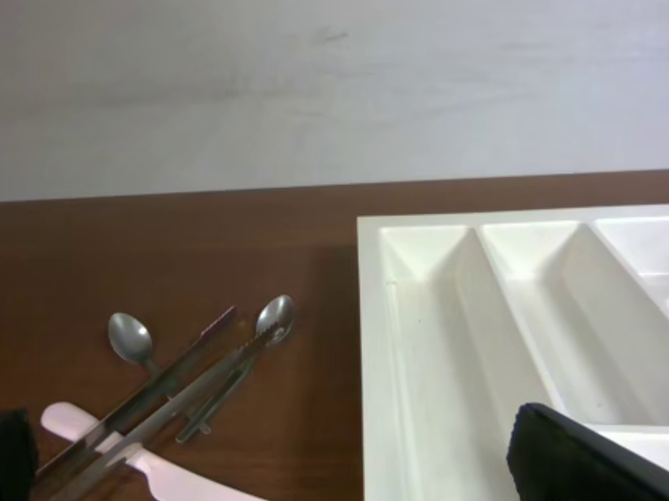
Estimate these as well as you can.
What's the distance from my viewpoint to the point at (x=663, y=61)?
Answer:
0.544 m.
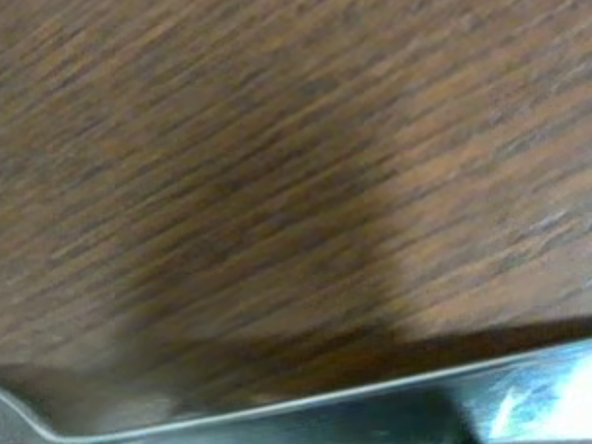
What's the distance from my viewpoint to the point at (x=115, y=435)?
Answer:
0.107 m.
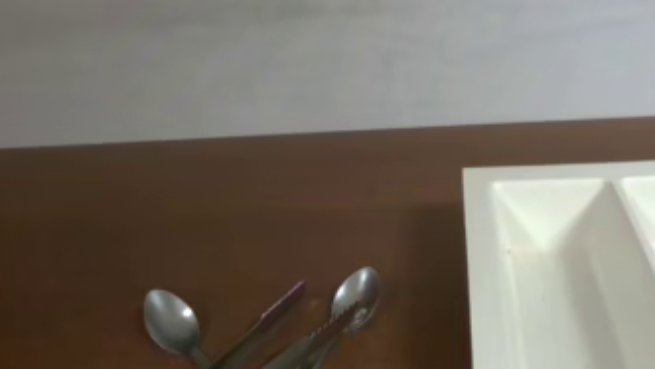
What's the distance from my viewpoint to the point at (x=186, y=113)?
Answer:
0.640 m.
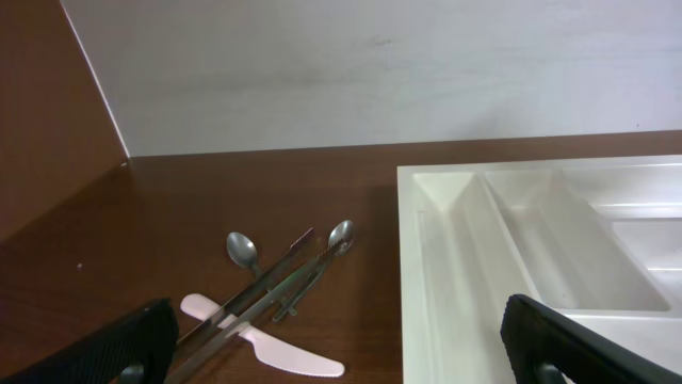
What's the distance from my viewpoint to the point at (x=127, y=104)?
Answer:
0.631 m.
